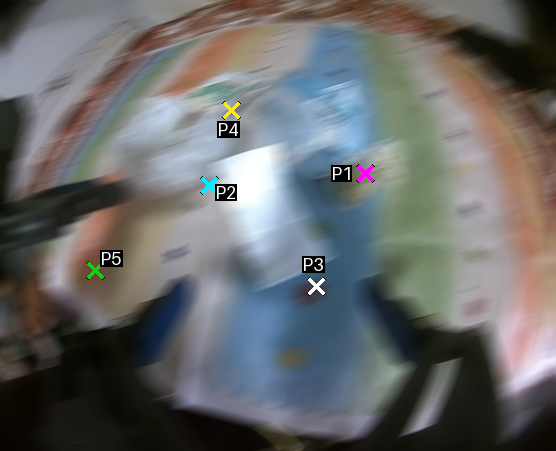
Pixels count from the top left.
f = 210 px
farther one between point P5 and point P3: point P5
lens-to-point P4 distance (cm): 27
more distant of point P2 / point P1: point P2
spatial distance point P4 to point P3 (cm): 25
